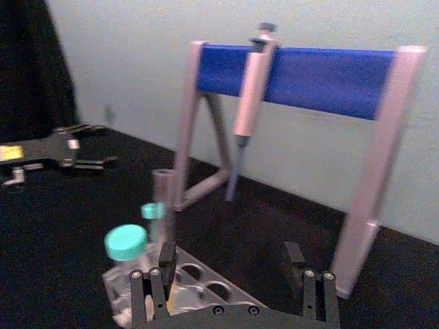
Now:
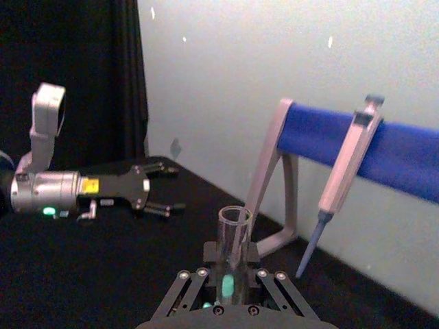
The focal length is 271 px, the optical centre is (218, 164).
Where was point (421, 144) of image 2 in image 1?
[308, 62]
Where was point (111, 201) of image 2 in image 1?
[40, 165]
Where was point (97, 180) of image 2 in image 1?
[18, 146]
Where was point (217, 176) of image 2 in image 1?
[155, 134]
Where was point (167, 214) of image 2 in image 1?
[101, 168]
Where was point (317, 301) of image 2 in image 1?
[253, 221]
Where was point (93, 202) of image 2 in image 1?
[18, 168]
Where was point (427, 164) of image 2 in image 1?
[314, 79]
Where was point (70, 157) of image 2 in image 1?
out of view
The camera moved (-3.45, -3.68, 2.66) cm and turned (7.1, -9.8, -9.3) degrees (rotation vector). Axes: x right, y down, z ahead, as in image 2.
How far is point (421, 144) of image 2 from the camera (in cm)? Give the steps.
In image 1: (308, 62)
Lens distortion: small
Without the rotation = (308, 62) rotated by (-7.1, 9.8, 9.3) degrees = (372, 112)
Shift in x = 372 - 421 = -49 px
Pixels from centre = 372 - 218 = 154 px
Depth = (focal length * move right - pixels from centre * move ahead) / shift = (271 * (-3.45) - 154 * 2.66) / (-49) = (-934.95 - 409.64) / (-49) = -1344.59 / (-49) = 27.4 cm
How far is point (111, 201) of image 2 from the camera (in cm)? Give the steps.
In image 1: (40, 165)
Lens distortion: small
Without the rotation = (40, 165) rotated by (-7.1, 9.8, 9.3) degrees = (99, 174)
Shift in y = 174 - 201 = -27 px
Pixels from centre = 174 - 164 = 10 px
Depth = (focal length * move down - pixels from centre * move ahead) / shift = (271 * (-3.68) - 10 * 2.66) / (-27) = (-997.28 - 26.6) / (-27) = -1023.88 / (-27) = 37.9 cm
